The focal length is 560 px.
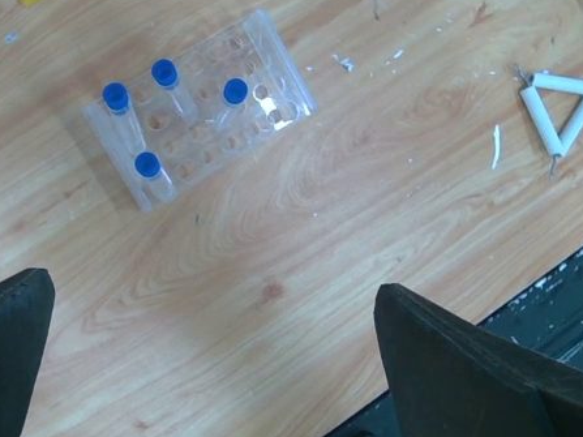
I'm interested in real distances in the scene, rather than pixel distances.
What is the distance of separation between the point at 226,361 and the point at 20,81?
0.781 ft

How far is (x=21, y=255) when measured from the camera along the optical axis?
13.87 inches

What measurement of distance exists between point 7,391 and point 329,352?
1.083 feet

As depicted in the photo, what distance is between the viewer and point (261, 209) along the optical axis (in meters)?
0.403

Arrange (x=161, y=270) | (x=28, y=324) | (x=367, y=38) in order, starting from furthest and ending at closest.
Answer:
(x=367, y=38) → (x=161, y=270) → (x=28, y=324)

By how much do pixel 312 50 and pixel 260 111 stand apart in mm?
66

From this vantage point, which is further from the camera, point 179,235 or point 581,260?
point 581,260

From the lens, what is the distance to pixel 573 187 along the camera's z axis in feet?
1.587

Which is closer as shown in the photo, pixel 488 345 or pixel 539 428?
pixel 539 428

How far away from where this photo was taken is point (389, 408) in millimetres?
443

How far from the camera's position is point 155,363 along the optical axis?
15.14 inches

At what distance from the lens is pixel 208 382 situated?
0.397 metres

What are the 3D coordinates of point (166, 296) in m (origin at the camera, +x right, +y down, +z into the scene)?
(-0.088, 0.055, 0.385)

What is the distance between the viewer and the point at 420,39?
43.5 cm

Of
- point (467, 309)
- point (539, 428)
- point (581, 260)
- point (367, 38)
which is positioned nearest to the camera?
point (539, 428)

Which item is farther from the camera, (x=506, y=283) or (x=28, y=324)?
(x=506, y=283)

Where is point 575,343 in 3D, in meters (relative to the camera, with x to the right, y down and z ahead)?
(0.227, 0.102, 0.490)

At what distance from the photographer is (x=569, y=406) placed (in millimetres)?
74

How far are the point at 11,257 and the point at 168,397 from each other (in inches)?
5.73

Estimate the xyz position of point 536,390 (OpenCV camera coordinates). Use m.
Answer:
(0.033, 0.024, 0.082)

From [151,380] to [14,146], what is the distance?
184mm

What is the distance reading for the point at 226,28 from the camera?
38.7cm

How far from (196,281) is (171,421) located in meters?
0.102
